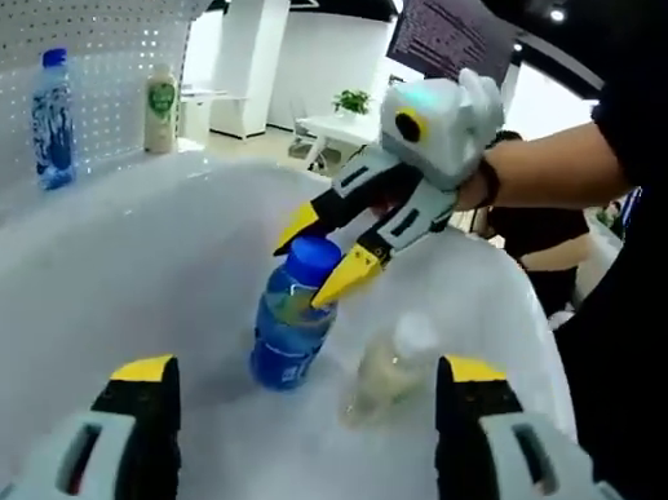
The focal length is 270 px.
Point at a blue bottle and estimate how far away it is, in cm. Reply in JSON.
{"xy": [292, 330], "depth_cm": 21.1}
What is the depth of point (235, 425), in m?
0.24
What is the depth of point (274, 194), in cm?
27.9
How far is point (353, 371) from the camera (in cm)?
32.2
